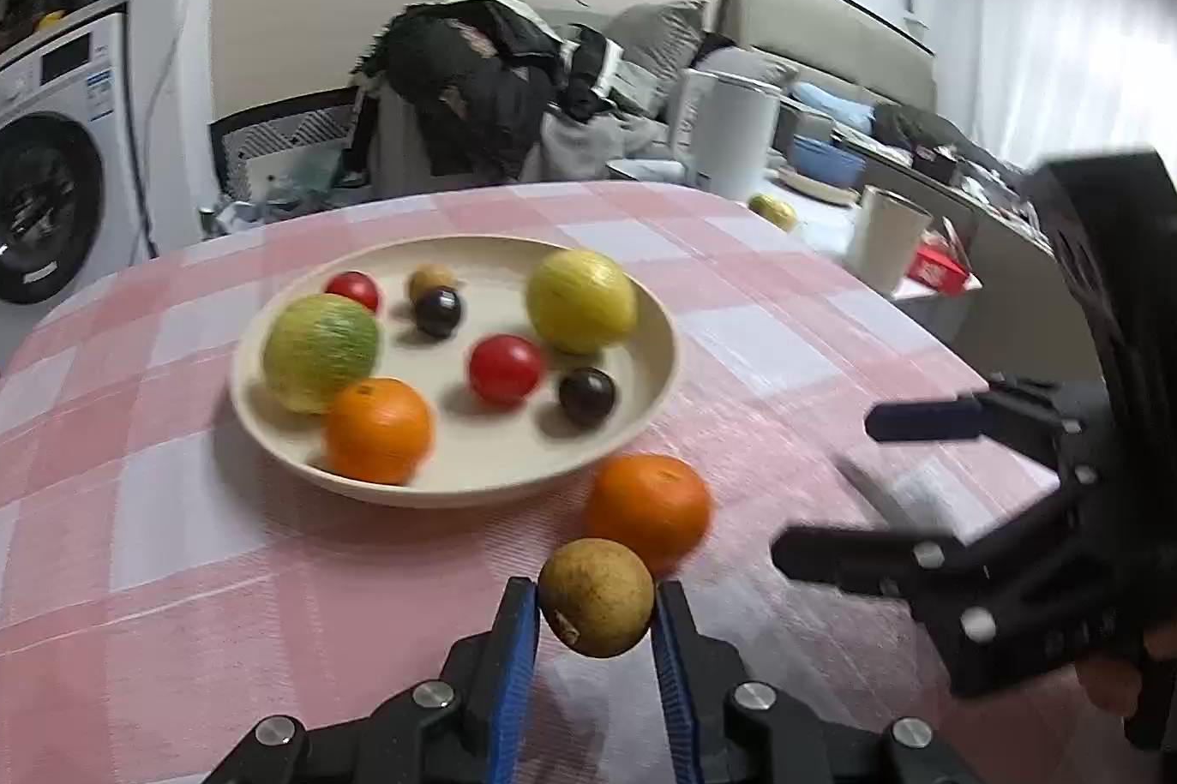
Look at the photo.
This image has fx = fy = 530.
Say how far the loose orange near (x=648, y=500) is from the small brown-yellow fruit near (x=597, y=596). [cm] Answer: approximately 5.1 cm
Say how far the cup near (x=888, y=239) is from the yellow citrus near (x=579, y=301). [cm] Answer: approximately 55.8 cm
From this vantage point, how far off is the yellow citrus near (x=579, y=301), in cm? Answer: approximately 21.6 cm
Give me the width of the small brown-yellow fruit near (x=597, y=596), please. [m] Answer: approximately 0.025 m
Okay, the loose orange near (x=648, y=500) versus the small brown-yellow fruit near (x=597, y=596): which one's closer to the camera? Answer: the small brown-yellow fruit
